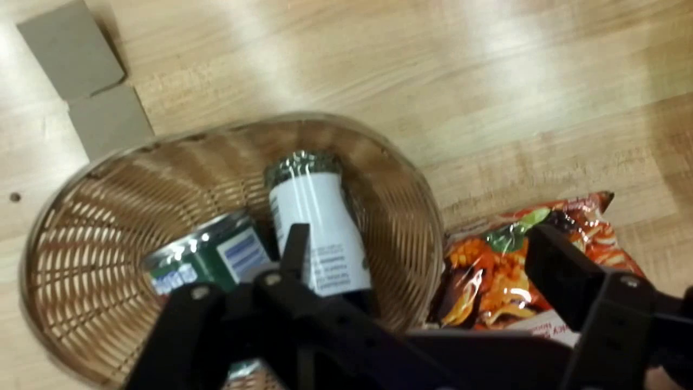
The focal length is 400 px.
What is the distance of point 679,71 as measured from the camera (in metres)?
0.27

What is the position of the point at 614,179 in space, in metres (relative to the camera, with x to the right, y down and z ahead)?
(0.185, -0.011, 0.276)

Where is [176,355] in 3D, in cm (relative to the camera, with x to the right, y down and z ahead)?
(-3.6, 3.4, 8.4)

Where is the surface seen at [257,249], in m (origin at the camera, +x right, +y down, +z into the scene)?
(-0.048, 0.029, 0.213)

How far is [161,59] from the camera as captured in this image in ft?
0.82

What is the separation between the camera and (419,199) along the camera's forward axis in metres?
0.21

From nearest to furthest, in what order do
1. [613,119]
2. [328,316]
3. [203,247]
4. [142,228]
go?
[328,316], [203,247], [142,228], [613,119]

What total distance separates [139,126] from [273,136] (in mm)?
95

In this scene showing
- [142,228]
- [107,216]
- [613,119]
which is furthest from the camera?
[613,119]

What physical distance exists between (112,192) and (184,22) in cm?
11.4

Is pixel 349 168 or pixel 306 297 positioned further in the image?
pixel 349 168

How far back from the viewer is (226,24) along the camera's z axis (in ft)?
0.82

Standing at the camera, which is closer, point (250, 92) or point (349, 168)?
point (349, 168)

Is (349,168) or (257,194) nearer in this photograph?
(349,168)

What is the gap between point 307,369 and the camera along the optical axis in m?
0.10

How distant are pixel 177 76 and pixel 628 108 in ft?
0.98

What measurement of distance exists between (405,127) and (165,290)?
17.1 centimetres

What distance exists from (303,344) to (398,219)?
0.467 feet

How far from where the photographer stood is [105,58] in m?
0.25

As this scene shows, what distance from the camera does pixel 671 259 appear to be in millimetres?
285

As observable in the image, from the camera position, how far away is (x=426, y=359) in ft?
0.25

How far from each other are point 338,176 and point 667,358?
15.1cm

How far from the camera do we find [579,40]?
26.5cm
